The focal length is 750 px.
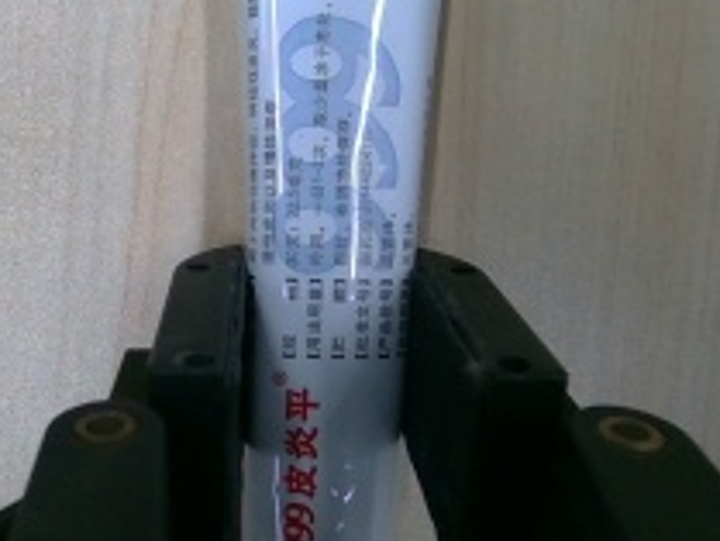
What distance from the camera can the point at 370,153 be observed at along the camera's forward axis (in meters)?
0.081

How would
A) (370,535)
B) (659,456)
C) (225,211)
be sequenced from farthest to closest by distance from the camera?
(225,211) > (370,535) > (659,456)

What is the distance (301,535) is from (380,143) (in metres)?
0.046

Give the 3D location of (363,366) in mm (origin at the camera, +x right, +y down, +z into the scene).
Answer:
(0, 11, 85)

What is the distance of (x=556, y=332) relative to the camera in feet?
0.399

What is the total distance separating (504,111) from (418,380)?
0.048m

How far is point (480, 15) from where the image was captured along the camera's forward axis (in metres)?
0.112

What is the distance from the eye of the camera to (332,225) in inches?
3.21

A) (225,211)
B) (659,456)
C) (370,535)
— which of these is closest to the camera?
(659,456)

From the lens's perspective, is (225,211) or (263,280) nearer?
(263,280)

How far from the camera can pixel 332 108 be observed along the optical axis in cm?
7.9

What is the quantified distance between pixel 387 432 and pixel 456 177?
4.3 cm

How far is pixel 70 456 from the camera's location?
60mm

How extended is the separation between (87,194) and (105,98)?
0.047 feet

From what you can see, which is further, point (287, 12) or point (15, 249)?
point (15, 249)

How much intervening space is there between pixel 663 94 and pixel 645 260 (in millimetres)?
25

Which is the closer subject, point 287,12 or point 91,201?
point 287,12

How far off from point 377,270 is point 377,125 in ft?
0.051

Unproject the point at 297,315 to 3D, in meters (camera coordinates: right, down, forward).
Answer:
(-0.007, 0.005, 0.083)

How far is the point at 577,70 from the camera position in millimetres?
116

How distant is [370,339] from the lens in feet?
0.279

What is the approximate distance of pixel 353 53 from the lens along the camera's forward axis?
78mm

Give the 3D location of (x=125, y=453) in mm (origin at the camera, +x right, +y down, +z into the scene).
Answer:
(-20, 16, 62)
